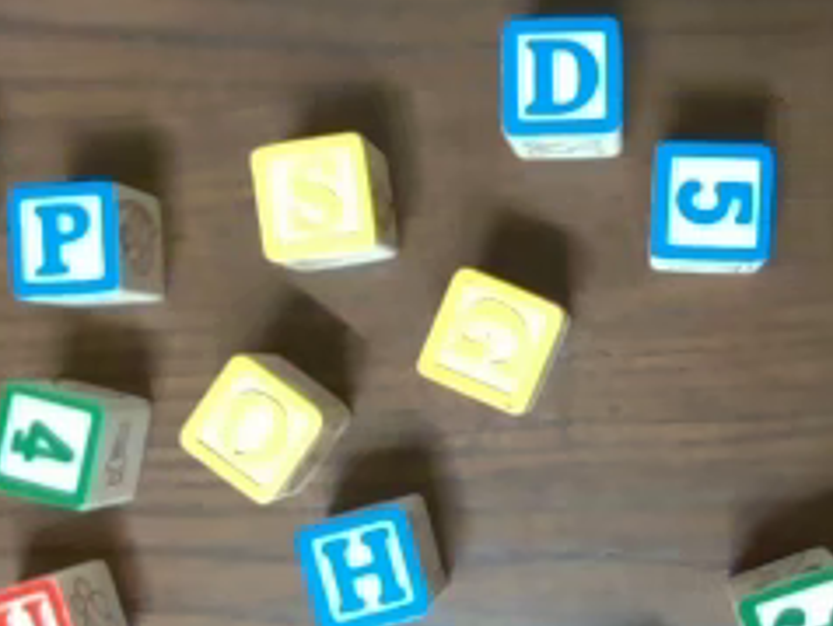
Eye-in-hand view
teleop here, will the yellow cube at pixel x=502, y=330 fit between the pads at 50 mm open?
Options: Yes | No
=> Yes
